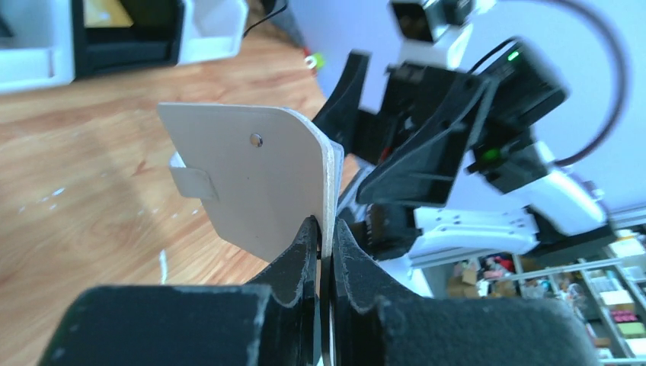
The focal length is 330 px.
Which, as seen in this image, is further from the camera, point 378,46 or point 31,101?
point 378,46

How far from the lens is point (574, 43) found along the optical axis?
61.0cm

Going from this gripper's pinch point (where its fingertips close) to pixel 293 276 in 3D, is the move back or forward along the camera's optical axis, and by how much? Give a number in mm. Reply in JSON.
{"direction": "back", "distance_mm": 66}

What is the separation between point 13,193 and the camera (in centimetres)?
23.4

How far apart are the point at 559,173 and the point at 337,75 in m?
0.530

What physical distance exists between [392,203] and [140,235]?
0.231 m

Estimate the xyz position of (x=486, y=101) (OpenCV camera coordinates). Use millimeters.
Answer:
(111, -60, 231)

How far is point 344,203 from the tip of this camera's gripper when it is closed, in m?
0.538

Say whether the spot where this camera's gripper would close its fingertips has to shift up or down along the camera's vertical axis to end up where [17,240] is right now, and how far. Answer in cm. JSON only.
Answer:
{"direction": "down", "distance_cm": 2.1}

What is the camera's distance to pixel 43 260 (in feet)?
0.776

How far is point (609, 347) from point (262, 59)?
452.3cm

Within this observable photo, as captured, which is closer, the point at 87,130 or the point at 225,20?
the point at 87,130

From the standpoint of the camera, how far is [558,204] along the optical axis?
431 millimetres

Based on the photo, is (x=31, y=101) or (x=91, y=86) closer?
(x=31, y=101)

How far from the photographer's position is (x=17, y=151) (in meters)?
0.243

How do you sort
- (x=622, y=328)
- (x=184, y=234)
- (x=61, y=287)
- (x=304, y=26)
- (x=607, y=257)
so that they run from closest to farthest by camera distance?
(x=61, y=287) < (x=184, y=234) < (x=304, y=26) < (x=622, y=328) < (x=607, y=257)

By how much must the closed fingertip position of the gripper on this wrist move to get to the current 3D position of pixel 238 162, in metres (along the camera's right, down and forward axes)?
(-0.043, -0.029, 0.011)

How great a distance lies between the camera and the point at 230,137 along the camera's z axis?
6.06 inches

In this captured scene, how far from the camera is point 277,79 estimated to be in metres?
0.602

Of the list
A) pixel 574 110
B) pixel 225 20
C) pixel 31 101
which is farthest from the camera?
pixel 574 110

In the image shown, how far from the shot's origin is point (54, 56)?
0.796 feet

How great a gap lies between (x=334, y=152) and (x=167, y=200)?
10.85 inches

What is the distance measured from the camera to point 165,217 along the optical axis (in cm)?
32.9

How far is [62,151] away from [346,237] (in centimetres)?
27.7

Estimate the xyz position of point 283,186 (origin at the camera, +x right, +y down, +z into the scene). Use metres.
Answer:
(-0.021, 0.000, 0.150)

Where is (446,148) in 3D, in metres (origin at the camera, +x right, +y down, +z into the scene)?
(0.086, -0.028, 0.243)

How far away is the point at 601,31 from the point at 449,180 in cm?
59.5
